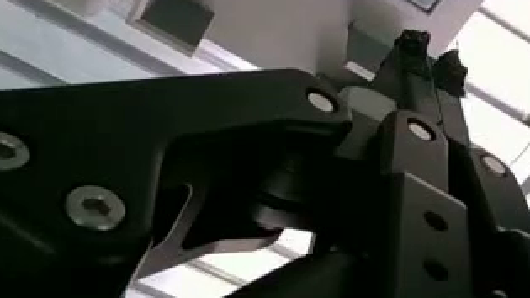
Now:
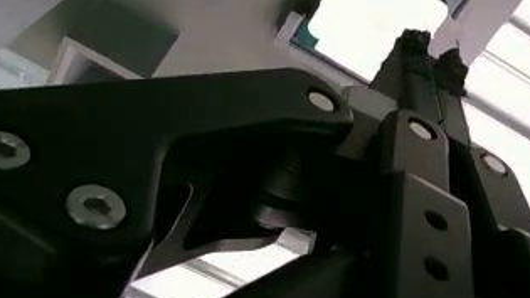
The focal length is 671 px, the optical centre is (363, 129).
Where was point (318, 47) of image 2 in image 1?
out of view
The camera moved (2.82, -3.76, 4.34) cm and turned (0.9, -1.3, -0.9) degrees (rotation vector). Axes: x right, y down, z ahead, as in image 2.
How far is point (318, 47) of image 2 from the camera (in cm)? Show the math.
Match in image 1: out of view, so can't triangulate
Depth ≈ 26.3 cm
